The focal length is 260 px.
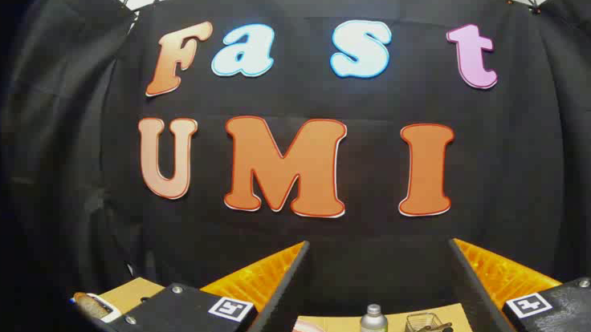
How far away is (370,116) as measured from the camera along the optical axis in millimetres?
697

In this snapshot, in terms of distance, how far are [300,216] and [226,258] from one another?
0.322 metres

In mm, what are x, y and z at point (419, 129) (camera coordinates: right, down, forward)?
(340, -114, 663)

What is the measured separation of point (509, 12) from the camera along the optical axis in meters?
0.592

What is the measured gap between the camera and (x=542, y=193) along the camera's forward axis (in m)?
0.553

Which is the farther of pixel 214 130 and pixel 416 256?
pixel 214 130

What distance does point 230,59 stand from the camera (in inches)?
32.36

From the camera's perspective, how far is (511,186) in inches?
23.16

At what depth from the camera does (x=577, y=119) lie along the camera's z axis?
0.456m

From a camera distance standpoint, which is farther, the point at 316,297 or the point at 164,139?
the point at 164,139

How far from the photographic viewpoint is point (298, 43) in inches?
30.07

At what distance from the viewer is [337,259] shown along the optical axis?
70.6cm

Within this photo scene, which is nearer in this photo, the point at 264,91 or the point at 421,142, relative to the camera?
the point at 421,142

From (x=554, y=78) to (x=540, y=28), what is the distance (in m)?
0.278

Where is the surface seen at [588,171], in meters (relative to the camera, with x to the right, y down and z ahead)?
(0.858, 0.061, 0.424)

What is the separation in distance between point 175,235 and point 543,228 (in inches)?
49.17

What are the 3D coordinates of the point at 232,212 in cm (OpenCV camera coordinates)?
(-20.1, 16.2, 79.1)

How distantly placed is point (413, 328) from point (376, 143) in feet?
1.856

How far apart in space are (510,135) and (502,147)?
0.186 feet

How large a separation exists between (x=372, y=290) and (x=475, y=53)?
932 millimetres

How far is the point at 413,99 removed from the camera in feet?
2.203
